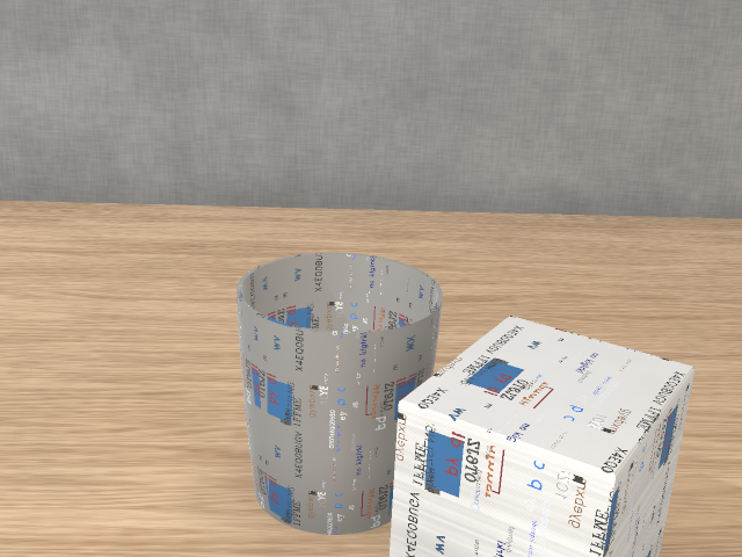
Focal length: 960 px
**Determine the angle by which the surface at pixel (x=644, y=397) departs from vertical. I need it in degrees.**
about 90°

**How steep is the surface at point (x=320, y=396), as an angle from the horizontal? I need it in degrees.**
about 87°

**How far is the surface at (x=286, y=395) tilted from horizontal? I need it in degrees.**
about 86°

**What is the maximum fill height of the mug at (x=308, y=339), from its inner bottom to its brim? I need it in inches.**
about 3 inches

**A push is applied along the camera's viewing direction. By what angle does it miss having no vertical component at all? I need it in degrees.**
about 22°

